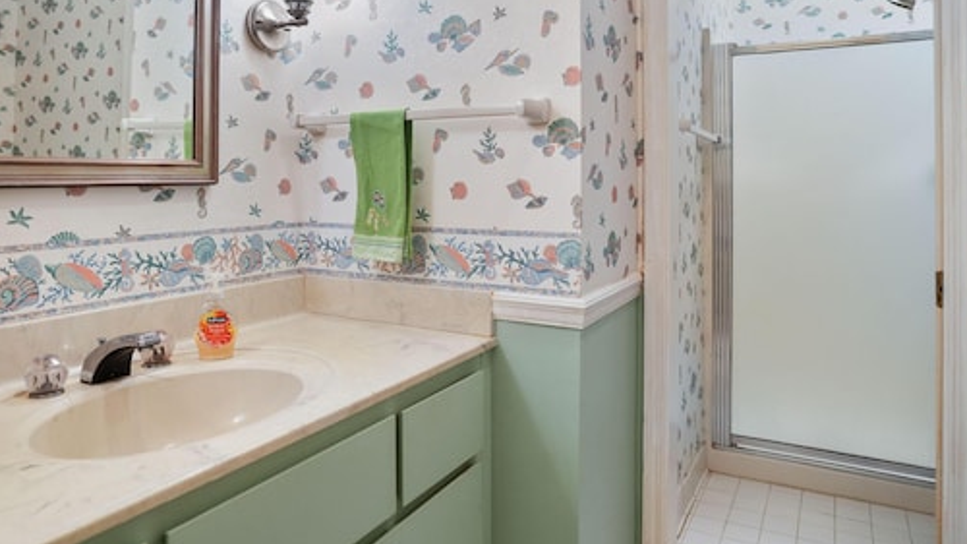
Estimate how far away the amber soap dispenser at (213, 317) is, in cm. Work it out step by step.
Edges: (216, 274), (215, 359)
Actual size ≈ 17.9 cm
Size in pixels = √((216 − 215)² + (359 − 274)²) = 85 px
Focal length ≈ 650 px
Distance from the camera = focal length × actual size ÷ size in pixels = 650 × 17.9 ÷ 85 = 136.9 cm
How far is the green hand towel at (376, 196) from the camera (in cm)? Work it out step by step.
Edges: (380, 111), (380, 262)
Actual size ≈ 37.1 cm
Size in pixels = 262 − 111 = 151 px
Distance from the camera = focal length × actual size ÷ size in pixels = 650 × 37.1 ÷ 151 = 159.7 cm
